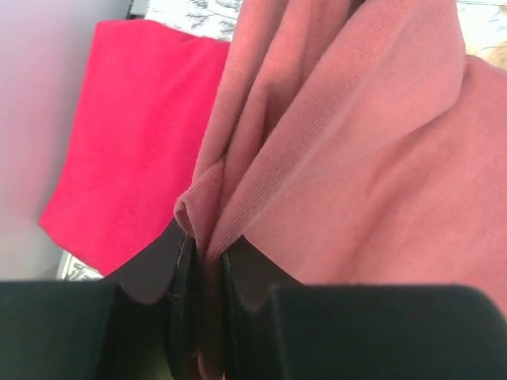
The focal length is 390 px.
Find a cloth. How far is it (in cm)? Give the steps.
Pixel: (152, 75)
Endpoints: (95, 267), (166, 27)
Size in pixels = sqrt((166 - 95)^2 + (267 - 27)^2) = 250 px
Actual size: about 19.9 cm
Depth = focal length * actual size / size in pixels = 390 * 19.9 / 250 = 31.0 cm
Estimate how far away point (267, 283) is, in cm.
7.7
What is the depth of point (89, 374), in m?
0.037
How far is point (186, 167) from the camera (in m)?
0.280
